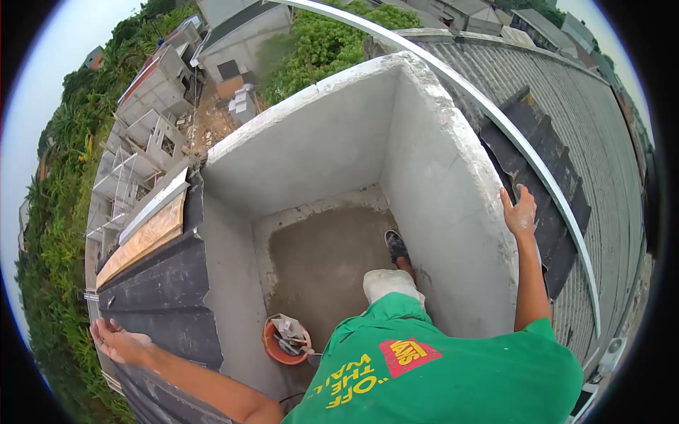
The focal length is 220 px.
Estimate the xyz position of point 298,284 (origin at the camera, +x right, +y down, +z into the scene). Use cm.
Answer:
(-19.8, 49.7, 130.1)

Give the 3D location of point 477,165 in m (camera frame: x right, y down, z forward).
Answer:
(0.380, -0.104, 0.457)

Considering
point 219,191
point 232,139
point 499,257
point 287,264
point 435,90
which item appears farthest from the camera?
point 287,264

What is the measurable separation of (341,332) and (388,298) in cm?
15.2

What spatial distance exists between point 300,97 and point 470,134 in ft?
1.88

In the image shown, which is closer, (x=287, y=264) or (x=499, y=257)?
(x=499, y=257)

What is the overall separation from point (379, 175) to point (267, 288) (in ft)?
3.40

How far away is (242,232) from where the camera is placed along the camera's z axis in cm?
126.5

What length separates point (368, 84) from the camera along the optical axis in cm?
65.3

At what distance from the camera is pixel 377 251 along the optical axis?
1293 mm

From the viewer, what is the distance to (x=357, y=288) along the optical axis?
1244 millimetres

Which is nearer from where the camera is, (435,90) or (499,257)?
(499,257)

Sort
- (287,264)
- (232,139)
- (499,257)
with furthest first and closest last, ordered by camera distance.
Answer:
(287,264) > (232,139) > (499,257)

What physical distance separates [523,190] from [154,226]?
134.1 centimetres

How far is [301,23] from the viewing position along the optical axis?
4348 millimetres

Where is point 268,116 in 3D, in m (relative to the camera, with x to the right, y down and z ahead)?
(-0.222, -0.327, 0.723)

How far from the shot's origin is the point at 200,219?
2.316 feet

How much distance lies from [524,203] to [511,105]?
83.3cm

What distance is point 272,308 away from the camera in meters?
1.26

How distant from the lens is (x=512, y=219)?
331 millimetres

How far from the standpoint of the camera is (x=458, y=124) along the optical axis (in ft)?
1.66

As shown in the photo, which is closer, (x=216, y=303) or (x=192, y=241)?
(x=192, y=241)

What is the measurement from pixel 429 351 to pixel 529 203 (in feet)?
1.23
